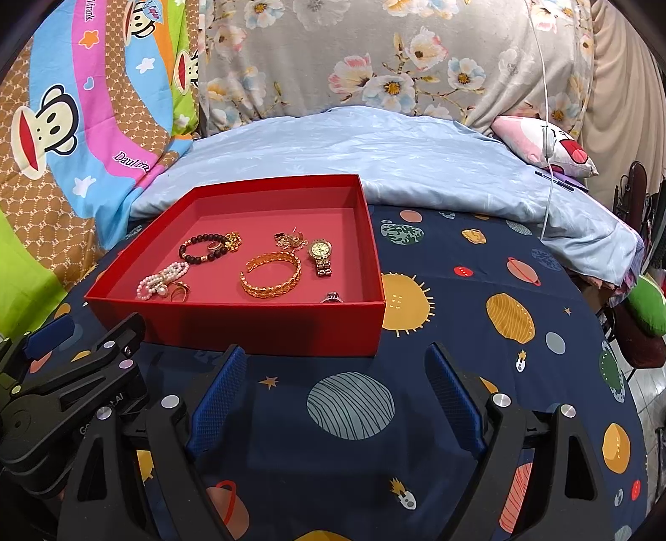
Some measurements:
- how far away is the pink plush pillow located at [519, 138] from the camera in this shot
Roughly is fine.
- 67 centimetres
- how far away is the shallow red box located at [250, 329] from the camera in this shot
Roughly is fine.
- 15 centimetres
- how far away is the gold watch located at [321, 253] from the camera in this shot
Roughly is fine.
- 25 centimetres
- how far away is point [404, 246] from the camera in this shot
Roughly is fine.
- 27 centimetres
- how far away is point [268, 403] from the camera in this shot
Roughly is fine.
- 14 centimetres
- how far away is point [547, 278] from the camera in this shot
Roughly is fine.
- 23 centimetres
